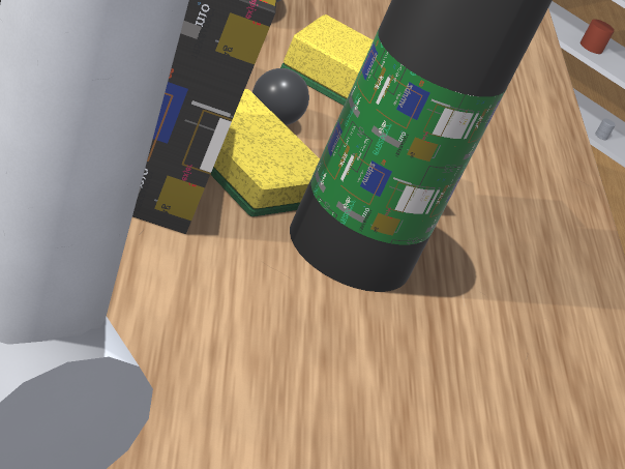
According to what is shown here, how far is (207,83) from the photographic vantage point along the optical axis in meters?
0.862

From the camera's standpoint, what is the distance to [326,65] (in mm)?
1143

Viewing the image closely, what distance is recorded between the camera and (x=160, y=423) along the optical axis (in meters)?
0.769

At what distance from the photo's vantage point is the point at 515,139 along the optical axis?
1221 mm

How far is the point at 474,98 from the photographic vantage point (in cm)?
87.3

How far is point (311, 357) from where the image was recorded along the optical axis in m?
0.867

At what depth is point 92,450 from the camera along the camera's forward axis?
22.01 inches

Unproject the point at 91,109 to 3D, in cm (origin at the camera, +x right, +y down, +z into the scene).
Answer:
(-7.1, -4.0, 46.3)

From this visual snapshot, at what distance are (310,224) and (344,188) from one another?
0.040 meters

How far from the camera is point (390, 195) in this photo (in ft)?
2.972

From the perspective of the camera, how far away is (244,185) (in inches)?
38.04

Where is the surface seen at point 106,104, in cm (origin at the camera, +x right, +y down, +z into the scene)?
(-6.6, -4.2, 46.3)

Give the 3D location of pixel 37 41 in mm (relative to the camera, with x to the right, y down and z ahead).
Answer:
(-86, -60, 452)

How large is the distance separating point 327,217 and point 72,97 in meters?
0.479

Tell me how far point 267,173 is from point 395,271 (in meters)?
0.109
